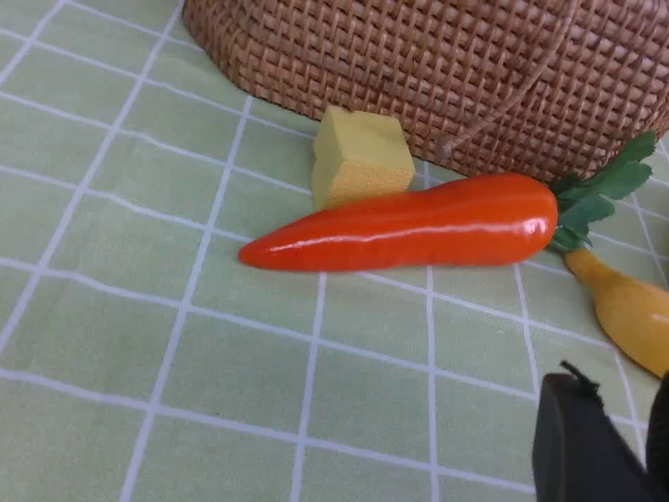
- From this vantage point, how far off is the surface at 505,383?
- Around 25.7 cm.
- What's the as-the-crow-flies distance from the surface at 87,256 to the surface at 585,431?
- Around 18.2 cm.
- is the surface at 341,22 closer than 50 cm to the camera
- Yes.
- Please report the distance between the lens and the surface at 551,385.
- Around 10.7 cm.
- Could you estimate how far the surface at 87,256 is from the camera?
- Around 22.4 cm.
- How far back from the lens is the surface at 83,236?
- Around 22.9 cm.
- Distance of the surface at 551,385 relative to the surface at 505,383?
- Around 15.6 cm.
